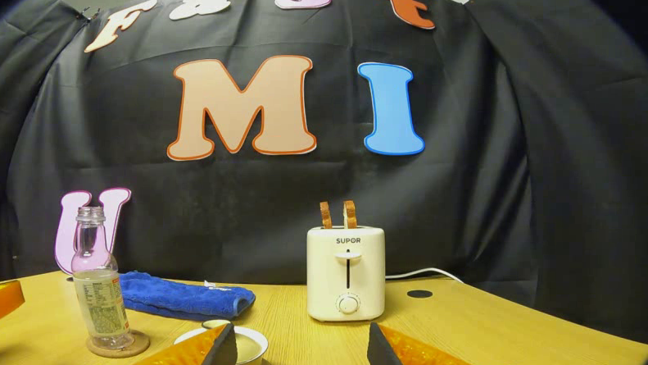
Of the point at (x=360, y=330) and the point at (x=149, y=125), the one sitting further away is the point at (x=149, y=125).
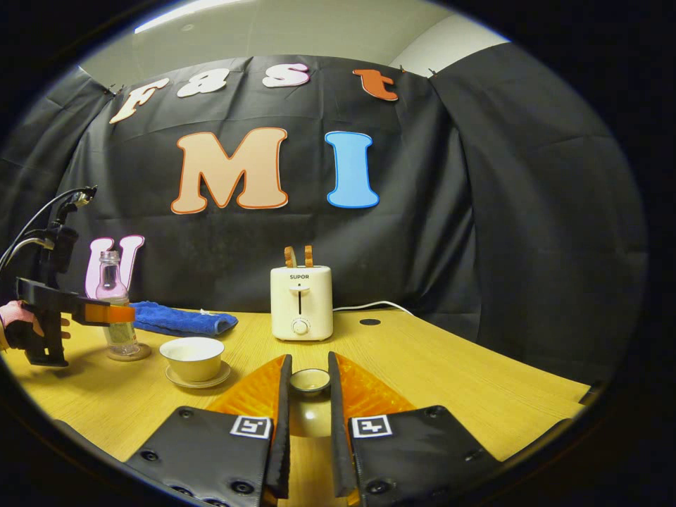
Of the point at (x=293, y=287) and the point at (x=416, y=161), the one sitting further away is the point at (x=416, y=161).
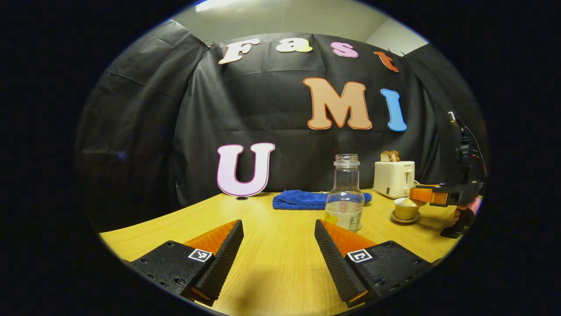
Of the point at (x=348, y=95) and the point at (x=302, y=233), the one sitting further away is the point at (x=348, y=95).
